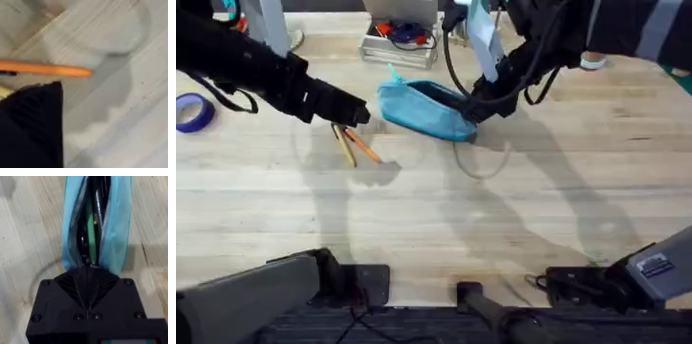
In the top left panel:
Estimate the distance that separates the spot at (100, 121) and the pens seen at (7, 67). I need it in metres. Close to 0.124 metres.
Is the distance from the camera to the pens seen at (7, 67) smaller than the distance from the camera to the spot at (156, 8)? Yes.
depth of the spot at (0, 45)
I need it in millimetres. Looks like 340 millimetres.
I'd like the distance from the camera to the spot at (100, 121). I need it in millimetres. Close to 387 millimetres.
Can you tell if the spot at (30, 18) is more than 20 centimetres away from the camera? Yes.
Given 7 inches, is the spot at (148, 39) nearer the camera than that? No.
